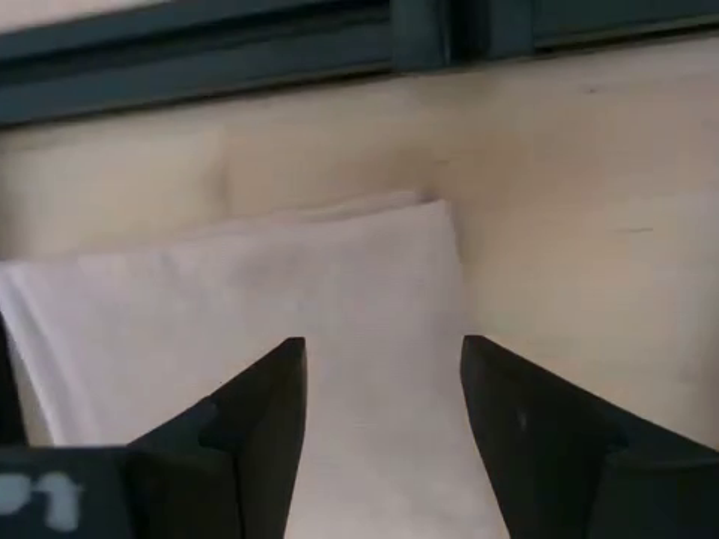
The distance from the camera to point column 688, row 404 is 4.7 inches.
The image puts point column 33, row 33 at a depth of 5.0 inches.
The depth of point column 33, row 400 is 6.4 inches.
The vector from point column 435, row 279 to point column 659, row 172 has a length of 2.3 inches.
